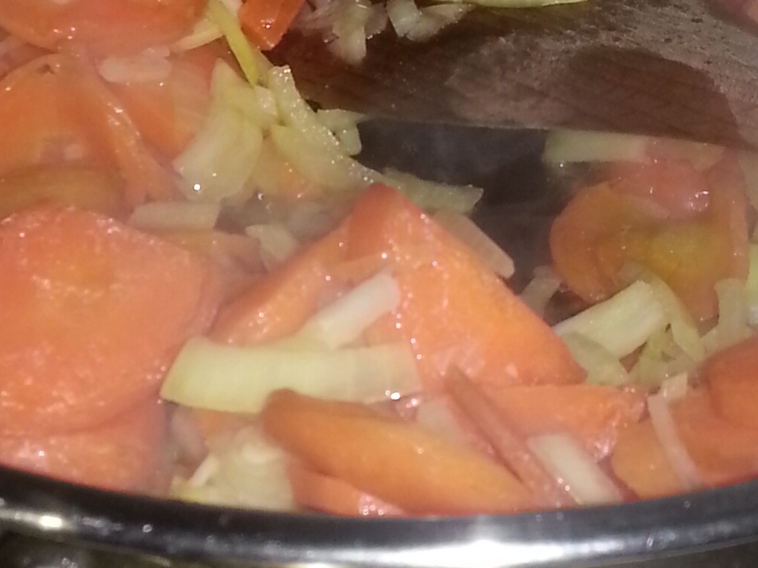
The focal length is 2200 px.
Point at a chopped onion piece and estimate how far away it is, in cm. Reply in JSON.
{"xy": [287, 371], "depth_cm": 29.7}
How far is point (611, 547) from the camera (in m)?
0.24
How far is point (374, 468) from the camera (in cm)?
27.8
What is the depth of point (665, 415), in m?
0.30
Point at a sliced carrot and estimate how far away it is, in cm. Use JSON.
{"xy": [58, 323], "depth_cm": 30.4}
